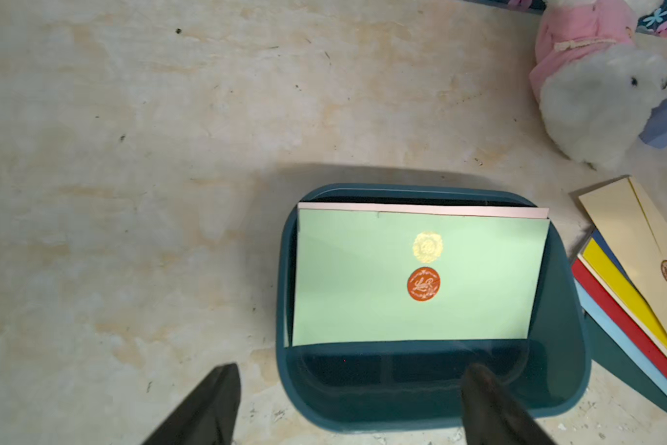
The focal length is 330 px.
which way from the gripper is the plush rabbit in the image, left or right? Right
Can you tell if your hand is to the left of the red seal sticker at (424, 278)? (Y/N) Y
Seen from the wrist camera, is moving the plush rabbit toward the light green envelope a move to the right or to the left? Left
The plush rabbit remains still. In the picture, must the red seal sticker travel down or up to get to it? Up
